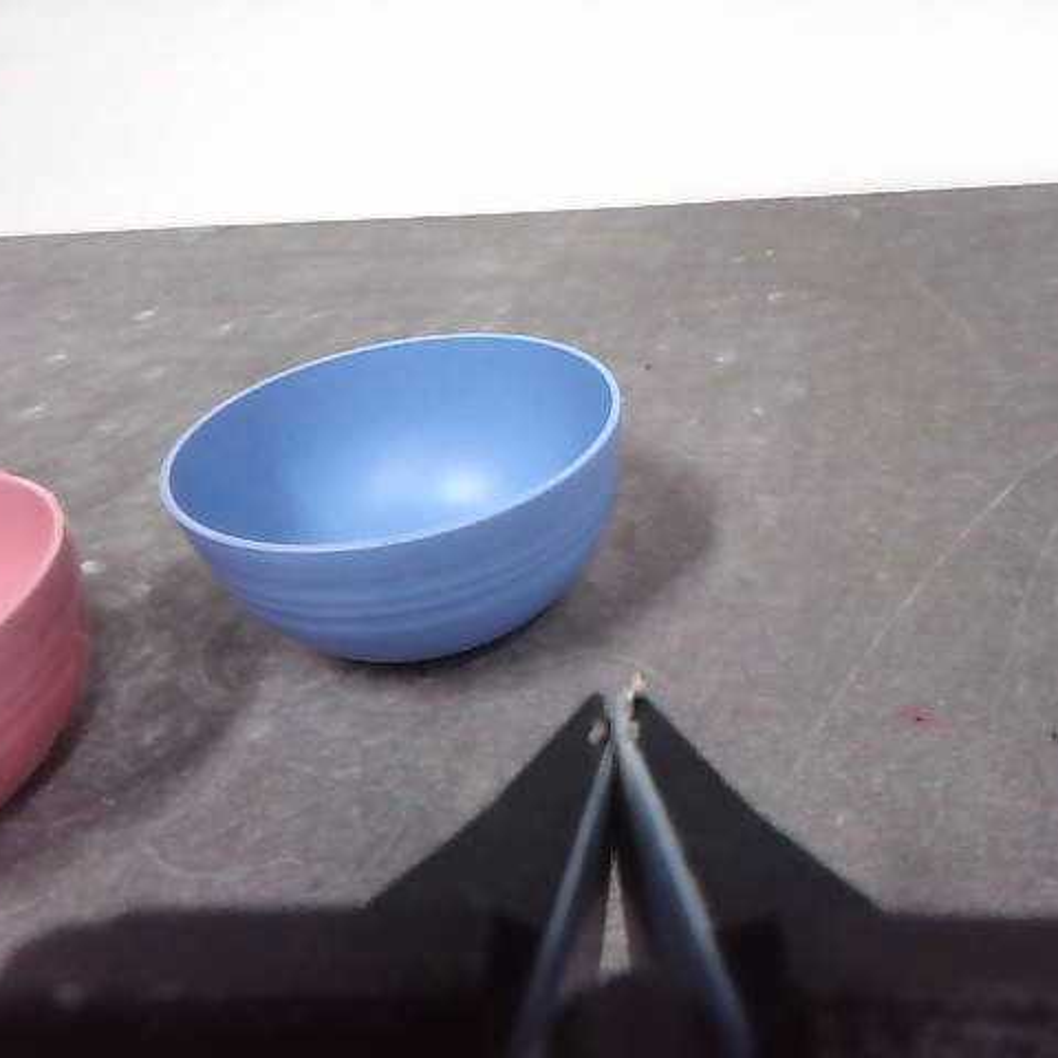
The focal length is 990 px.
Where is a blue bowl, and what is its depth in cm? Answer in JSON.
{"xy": [395, 501], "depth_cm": 38.7}
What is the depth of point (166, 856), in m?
0.278
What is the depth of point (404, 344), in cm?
38.4
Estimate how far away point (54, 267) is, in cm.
78.3
